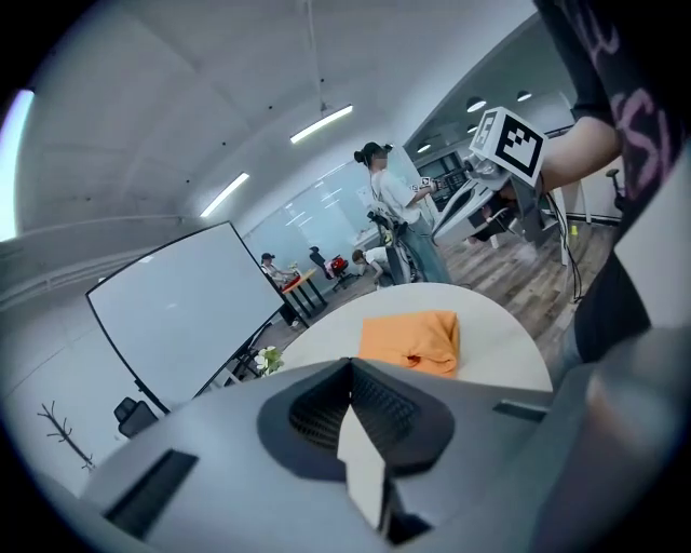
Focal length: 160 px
Q1. Which sits in front relative to the camera, the surface at <341, 212> or the surface at <200, 322>?
A1. the surface at <200, 322>

Q2. What distance is the surface at <319, 234> from the camera at?
A2. 12.3 feet

Q3. How much distance separates the camera from the surface at <474, 301>?
A3. 1.2 feet

Q4. Identify the one closer to the camera: the surface at <336, 268> or the surface at <469, 265>.
A4. the surface at <469, 265>

Q5. From this vantage point, how far off is the surface at <365, 139>?
A5. 10.1 feet

